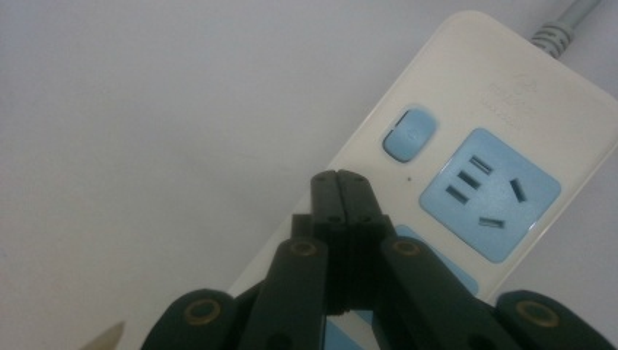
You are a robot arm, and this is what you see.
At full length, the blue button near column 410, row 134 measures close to 0.020 metres.
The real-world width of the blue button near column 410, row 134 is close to 0.012 metres.
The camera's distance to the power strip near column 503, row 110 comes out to 0.108 metres.
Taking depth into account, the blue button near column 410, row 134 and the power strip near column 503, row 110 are 0.033 metres apart.
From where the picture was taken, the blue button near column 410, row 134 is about 0.111 metres away.
